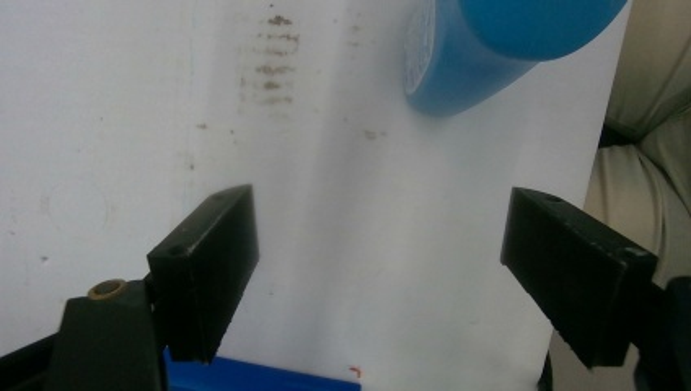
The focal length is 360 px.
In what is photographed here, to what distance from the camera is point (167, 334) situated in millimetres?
72

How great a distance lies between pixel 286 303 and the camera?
281mm

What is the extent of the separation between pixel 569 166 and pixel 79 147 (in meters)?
0.370

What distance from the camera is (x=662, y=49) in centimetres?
35.1

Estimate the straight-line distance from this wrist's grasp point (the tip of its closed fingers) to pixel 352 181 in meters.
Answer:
0.152

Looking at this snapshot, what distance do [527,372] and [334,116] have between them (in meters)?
0.252

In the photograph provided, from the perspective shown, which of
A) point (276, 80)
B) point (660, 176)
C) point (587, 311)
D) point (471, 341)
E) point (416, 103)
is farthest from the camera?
point (660, 176)

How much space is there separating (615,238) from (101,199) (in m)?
0.321

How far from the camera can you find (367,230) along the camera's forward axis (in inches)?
10.60

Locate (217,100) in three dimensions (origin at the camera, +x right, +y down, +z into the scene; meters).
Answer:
(-0.095, -0.071, 0.261)

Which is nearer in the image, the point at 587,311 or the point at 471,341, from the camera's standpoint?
the point at 587,311

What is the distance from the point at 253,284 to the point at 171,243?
0.720 ft

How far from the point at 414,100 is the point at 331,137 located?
67 millimetres

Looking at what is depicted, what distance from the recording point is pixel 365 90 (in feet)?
0.837

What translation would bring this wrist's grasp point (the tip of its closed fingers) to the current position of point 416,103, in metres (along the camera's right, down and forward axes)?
(0.037, -0.069, 0.122)

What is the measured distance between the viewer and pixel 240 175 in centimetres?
26.8

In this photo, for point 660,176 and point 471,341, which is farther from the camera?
point 660,176

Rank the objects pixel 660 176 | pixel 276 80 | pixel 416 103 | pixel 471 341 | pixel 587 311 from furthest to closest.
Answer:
pixel 660 176, pixel 471 341, pixel 276 80, pixel 416 103, pixel 587 311

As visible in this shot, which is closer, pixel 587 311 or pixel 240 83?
pixel 587 311

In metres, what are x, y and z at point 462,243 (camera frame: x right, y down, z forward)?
(0.088, 0.036, 0.268)

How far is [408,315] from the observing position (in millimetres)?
277

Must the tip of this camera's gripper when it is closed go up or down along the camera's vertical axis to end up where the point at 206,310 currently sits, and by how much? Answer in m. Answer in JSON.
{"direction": "down", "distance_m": 0.017}

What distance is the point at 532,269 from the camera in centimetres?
9.1

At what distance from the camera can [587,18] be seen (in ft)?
0.305

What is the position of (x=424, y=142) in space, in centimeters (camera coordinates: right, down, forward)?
(5.7, -3.9, 25.8)

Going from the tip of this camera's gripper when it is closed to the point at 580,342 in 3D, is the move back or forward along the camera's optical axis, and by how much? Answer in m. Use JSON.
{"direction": "back", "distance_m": 0.038}

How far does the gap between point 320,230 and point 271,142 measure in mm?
76
